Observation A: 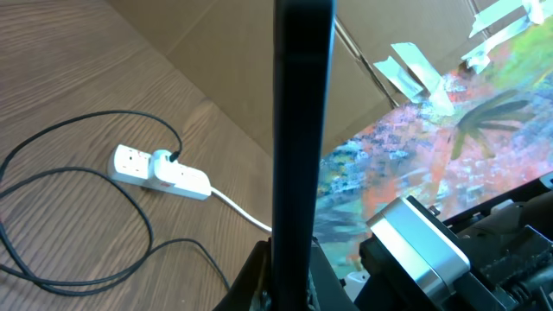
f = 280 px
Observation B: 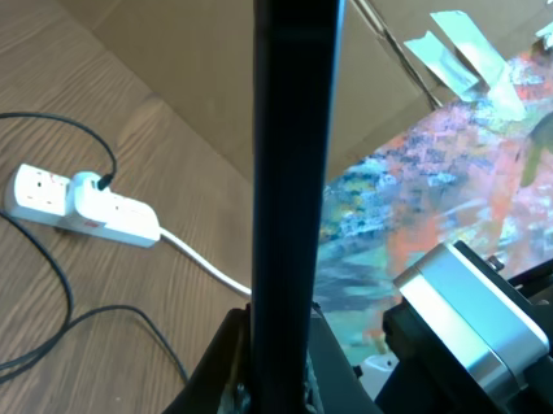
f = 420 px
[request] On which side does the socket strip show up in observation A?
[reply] left
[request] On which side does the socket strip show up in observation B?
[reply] left
